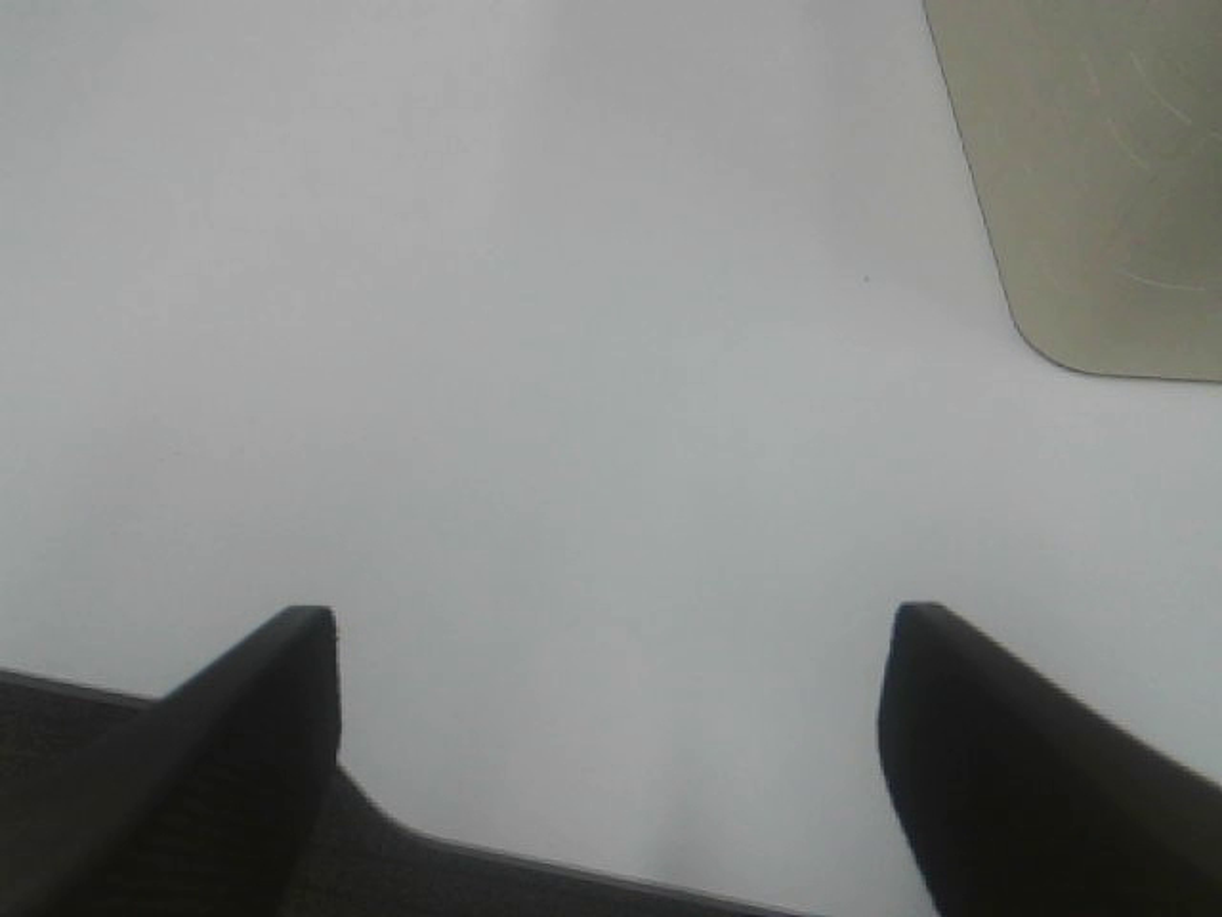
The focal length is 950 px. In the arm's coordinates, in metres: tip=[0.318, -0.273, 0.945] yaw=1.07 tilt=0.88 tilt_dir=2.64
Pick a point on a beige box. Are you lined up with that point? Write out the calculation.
Beige box: at (1098, 172)
Spot straight below the gripper: (595, 853)
Offset right in the image: about 0.196 m
Offset up in the image: about 0.241 m
Image right, in the arm's axes = (cos(yaw), sin(yaw)) = (cos(1.07), sin(1.07)) = (0.480, 0.877)
Image up, in the arm's axes = (-sin(yaw), cos(yaw)) = (-0.877, 0.480)
Move = offset right * image right + offset up * image up = 0.196 * (0.480, 0.877) + 0.241 * (-0.877, 0.480) = (-0.117, 0.288) m
Goal = tip + move = (0.318, -0.273) + (-0.117, 0.288) = (0.201, 0.015) m
Length of the move = sqrt((-0.117)^2 + 0.288^2) = 0.311 m
Lined up (within 0.02 m)? 0.311 >= 0.02, so no
